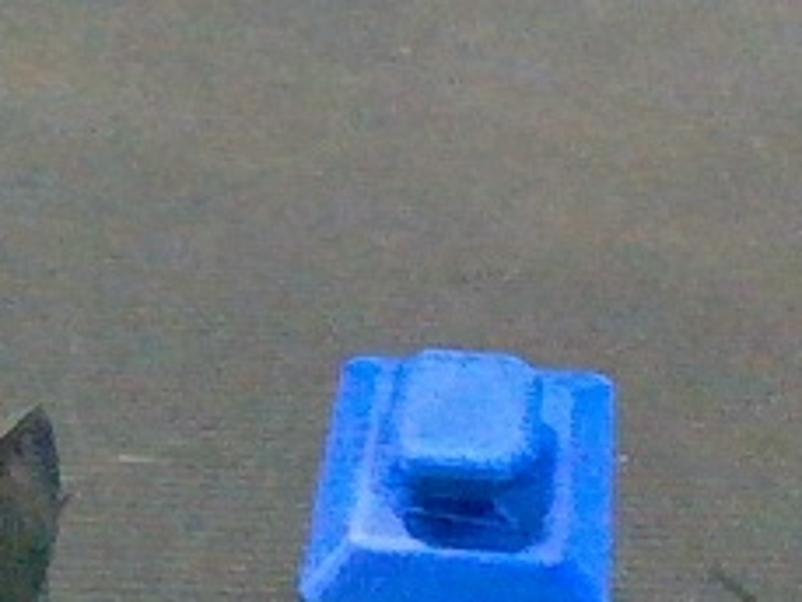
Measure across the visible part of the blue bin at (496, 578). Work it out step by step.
Actual size ≈ 4.5 cm
Endpoints: (306, 566), (607, 586)
Apparent size = sqrt((607 - 306)^2 + (586 - 566)^2) = 302 px
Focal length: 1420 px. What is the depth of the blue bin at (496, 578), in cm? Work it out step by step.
Depth = focal length * actual size / apparent size = 1420 * 4.5 / 302 = 21.2 cm
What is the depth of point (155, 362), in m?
0.327
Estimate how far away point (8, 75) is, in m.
0.405
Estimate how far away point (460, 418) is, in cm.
20.7
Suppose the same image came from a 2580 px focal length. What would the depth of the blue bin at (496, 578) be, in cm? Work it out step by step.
Depth = focal length * actual size / apparent size = 2580 * 4.5 / 302 = 38.4 cm
